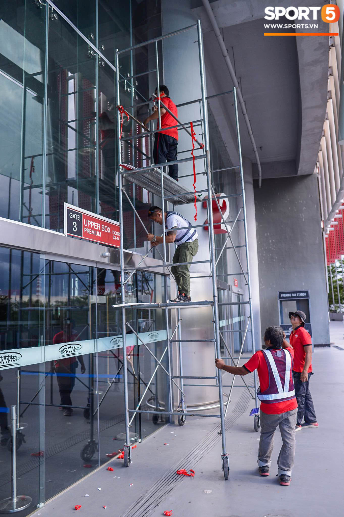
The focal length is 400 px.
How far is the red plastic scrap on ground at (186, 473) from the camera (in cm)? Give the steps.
Opposite edges: (176, 471), (195, 473)
True span ≈ 22.9 cm
Span in pixels = √((195 - 176)² + (473 - 471)²) = 19 px
Distance from the camera = focal length × true span / span in pixels = 400 × 22.9 / 19 = 482.1 cm
